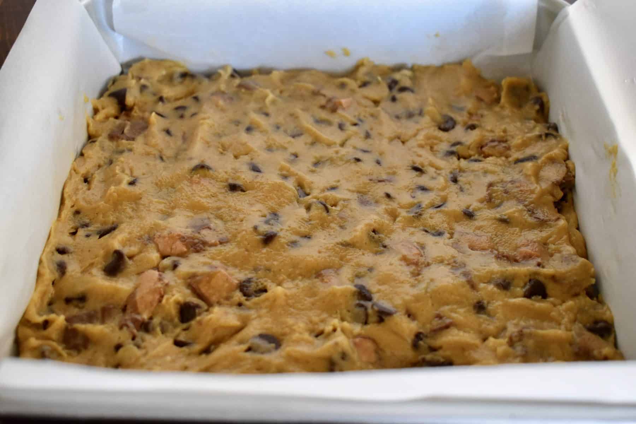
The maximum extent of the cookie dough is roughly 20.5cm.
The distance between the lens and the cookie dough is 36.4cm.
